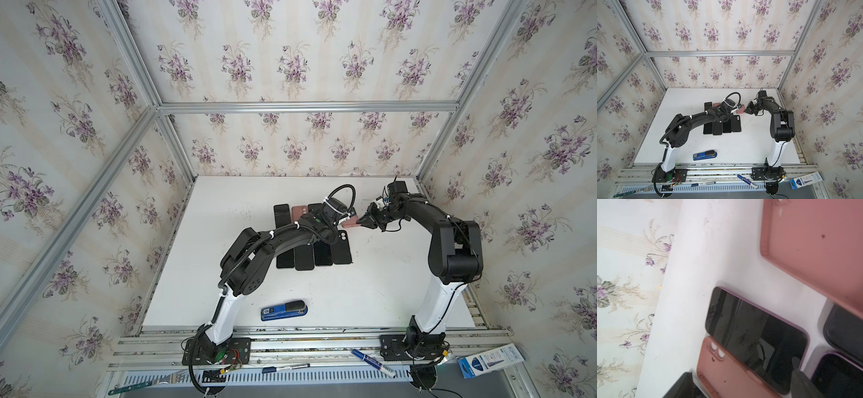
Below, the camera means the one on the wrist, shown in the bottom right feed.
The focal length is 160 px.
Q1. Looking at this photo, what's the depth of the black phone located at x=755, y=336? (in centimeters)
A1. 19.6 centimeters

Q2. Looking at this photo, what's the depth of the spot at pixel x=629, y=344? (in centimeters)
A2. 44.9 centimeters

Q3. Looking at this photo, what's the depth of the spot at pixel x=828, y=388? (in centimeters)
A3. 13.8 centimeters

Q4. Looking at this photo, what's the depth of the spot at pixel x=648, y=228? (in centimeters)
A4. 35.6 centimeters

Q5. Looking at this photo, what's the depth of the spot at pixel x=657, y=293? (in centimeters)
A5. 42.6 centimeters

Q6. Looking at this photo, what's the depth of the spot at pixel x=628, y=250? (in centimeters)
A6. 35.7 centimeters

